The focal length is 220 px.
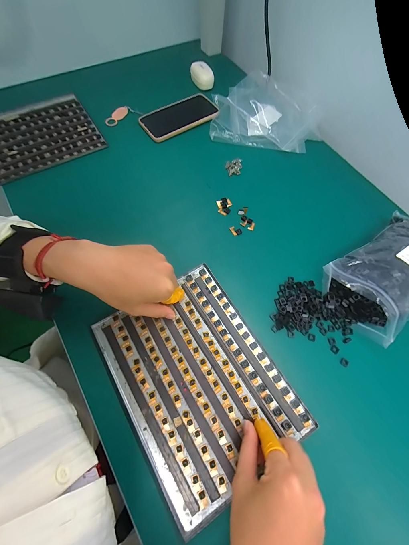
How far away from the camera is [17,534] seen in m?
0.138

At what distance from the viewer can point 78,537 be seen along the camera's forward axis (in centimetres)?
15.9

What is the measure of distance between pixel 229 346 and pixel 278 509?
0.156m

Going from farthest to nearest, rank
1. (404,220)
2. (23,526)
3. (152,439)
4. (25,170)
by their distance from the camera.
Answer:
(25,170)
(404,220)
(152,439)
(23,526)

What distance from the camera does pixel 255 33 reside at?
674 mm

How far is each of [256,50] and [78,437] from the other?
1.054 m

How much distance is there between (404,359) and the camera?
365 millimetres

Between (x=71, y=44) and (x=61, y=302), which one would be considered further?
(x=71, y=44)

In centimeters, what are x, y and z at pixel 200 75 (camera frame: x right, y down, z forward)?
(-0.8, -43.9, 49.8)

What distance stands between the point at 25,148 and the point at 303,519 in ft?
2.074

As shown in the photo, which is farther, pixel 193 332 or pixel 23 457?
pixel 193 332

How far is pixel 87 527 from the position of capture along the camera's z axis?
167mm

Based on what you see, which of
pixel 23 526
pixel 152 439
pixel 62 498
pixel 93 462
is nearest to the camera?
pixel 23 526

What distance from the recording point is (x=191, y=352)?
298mm

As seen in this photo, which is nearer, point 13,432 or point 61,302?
point 13,432

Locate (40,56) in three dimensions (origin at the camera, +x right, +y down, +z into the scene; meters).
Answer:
(-0.304, -0.400, 0.414)

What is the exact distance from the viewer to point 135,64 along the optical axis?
570mm

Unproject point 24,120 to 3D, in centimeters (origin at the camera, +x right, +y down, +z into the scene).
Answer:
(-35.7, -30.2, 44.4)

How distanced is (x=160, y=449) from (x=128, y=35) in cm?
72.0

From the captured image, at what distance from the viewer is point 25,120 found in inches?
17.50

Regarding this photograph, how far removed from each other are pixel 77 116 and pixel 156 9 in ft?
0.839

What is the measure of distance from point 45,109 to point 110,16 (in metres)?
0.213

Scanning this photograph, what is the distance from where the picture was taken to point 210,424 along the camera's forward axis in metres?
0.267
